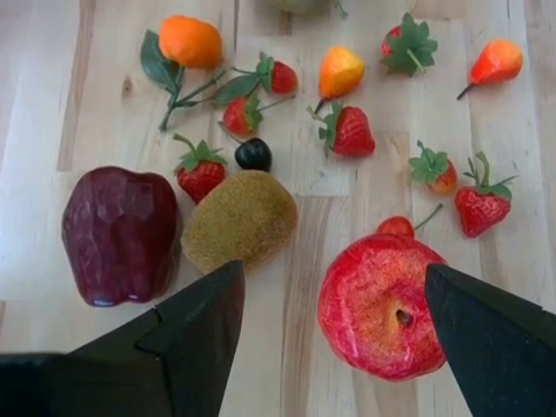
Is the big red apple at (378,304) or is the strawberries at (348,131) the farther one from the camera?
the strawberries

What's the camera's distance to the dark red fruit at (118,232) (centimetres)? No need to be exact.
about 21 centimetres

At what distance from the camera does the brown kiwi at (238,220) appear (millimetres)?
about 213 millimetres

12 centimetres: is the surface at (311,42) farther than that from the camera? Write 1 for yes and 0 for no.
1

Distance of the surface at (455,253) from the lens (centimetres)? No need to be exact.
about 24 centimetres

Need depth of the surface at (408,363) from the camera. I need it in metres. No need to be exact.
about 0.17 metres

